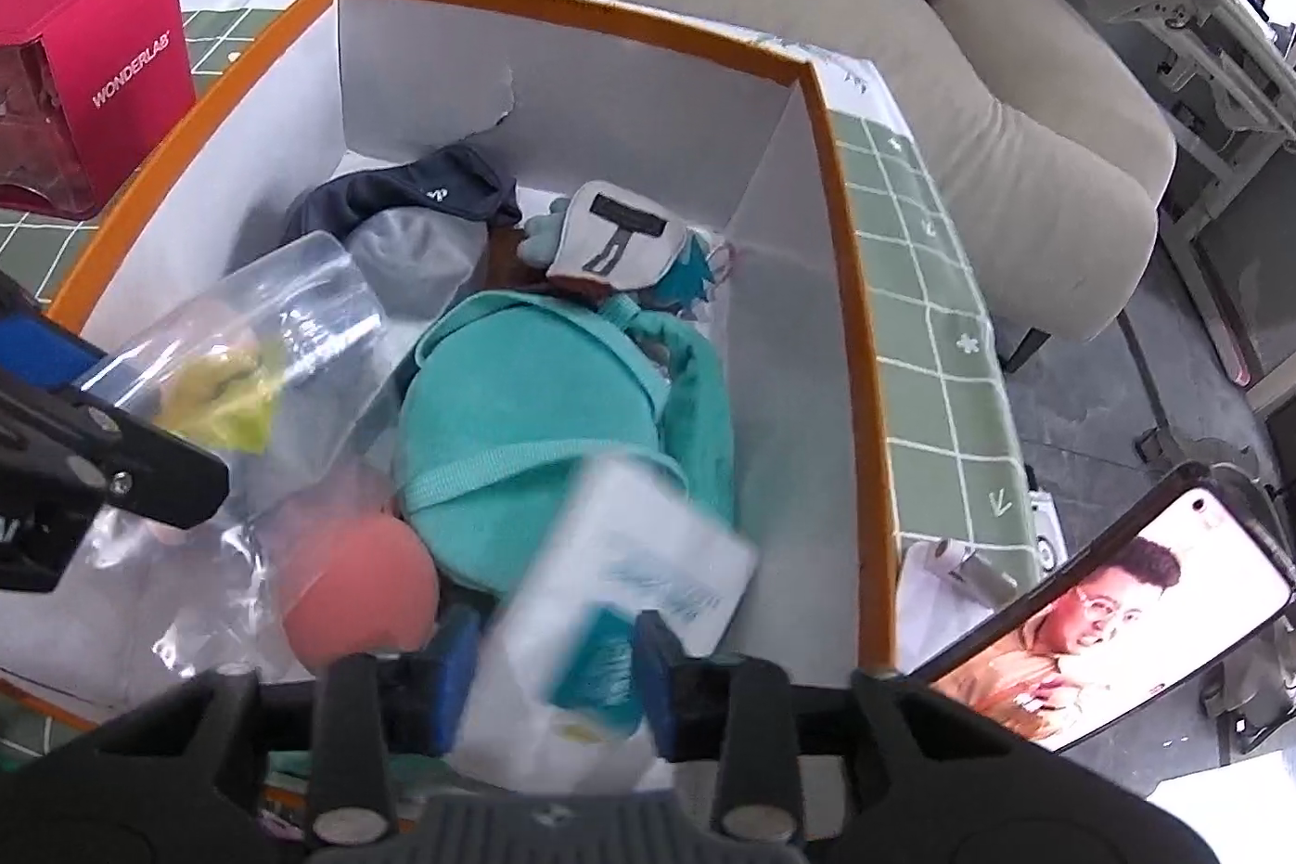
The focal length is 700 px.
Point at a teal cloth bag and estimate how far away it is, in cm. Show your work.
Position in the image: (523, 386)
Edges: (395, 473), (721, 372)
Size in the image = √((721 - 395)² + (473 - 372)²) = 341 px
Real size ≈ 11.3 cm
Depth = focal length × real size / size in the image = 700 × 11.3 / 341 = 23.2 cm
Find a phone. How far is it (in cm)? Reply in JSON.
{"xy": [1039, 676], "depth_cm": 16.8}
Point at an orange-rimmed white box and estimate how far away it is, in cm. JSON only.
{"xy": [390, 64], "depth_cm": 26.9}
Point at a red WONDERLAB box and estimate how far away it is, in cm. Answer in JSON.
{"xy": [59, 76], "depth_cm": 21.6}
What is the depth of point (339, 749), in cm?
6.8
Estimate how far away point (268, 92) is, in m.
0.216
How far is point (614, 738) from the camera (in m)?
0.186
